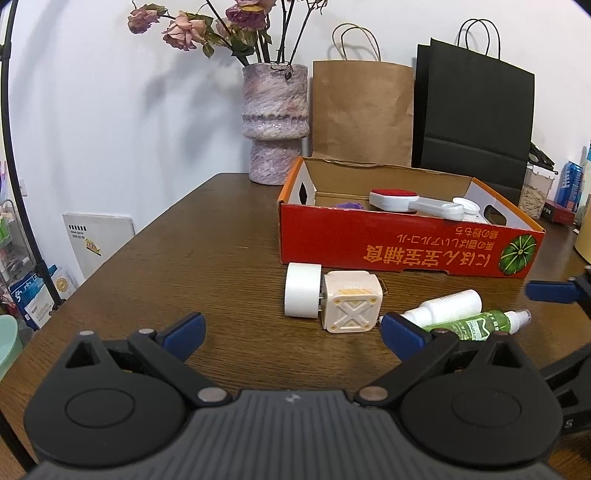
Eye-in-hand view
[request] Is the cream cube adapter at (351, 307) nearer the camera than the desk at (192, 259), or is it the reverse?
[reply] the cream cube adapter
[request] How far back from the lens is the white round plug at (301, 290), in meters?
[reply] 0.201 m
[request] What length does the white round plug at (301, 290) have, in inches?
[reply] 1.7 in
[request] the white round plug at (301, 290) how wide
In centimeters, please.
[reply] 2.6 cm
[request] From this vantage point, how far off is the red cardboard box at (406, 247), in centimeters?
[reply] 26.8 cm
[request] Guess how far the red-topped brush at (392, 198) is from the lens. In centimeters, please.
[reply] 34.6 cm
